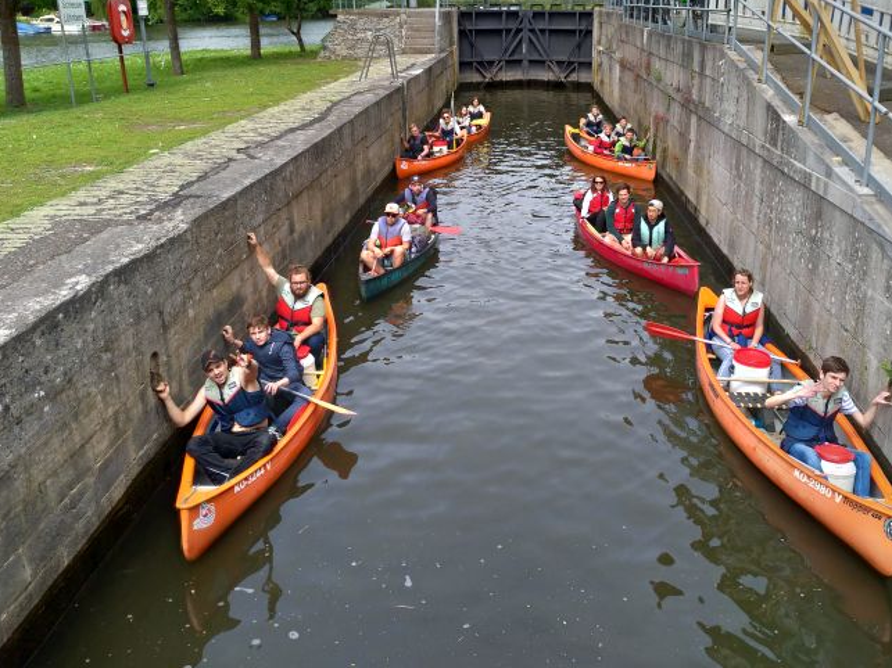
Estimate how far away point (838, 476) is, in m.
6.47
